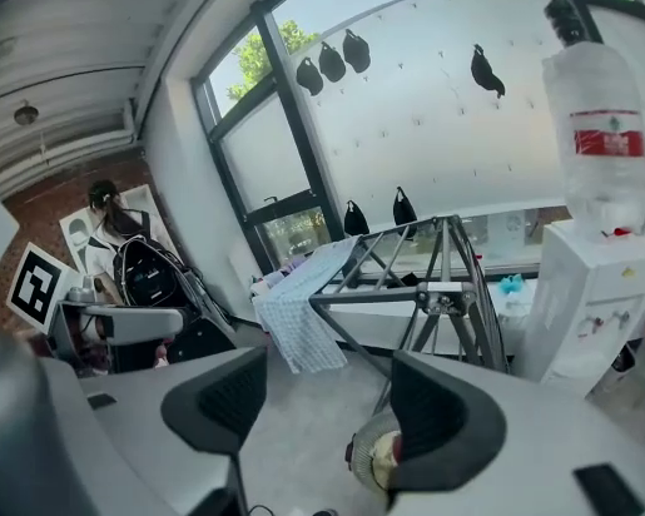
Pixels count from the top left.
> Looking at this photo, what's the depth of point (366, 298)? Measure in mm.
350 millimeters
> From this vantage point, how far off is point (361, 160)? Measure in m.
0.996 meters
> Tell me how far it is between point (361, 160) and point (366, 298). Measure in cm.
91.4 centimeters
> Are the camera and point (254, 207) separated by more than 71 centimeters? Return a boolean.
true
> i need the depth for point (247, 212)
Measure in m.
1.605 meters
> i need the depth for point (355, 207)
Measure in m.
1.136 meters
